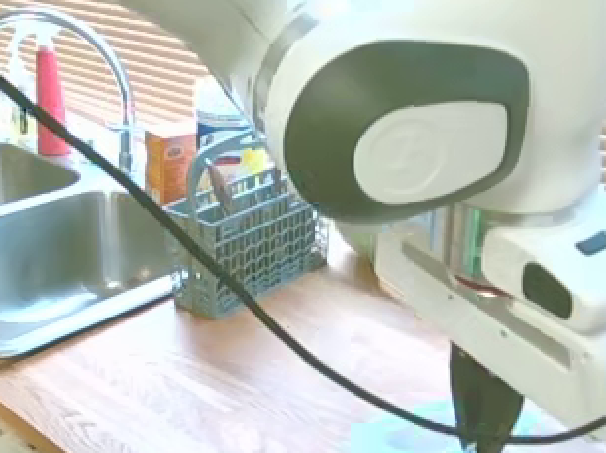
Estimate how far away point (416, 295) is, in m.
0.515
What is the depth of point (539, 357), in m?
0.434
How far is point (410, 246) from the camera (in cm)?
50.4
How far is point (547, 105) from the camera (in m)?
0.348
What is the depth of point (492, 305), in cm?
45.6
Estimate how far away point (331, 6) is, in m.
0.341
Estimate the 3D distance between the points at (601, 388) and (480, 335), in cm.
9.2
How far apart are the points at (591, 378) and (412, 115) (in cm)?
17.6
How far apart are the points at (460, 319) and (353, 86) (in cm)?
21.1
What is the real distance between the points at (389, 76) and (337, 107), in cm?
2.4
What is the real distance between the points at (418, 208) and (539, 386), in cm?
15.8
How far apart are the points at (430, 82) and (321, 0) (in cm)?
7.6
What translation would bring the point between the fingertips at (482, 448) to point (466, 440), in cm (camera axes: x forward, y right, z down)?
-0.7, -1.3, -0.7
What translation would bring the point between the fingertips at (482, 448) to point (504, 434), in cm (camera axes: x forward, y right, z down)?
-2.3, 0.9, -1.3
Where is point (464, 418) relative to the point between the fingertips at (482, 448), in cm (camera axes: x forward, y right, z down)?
-1.5, -1.6, -2.3
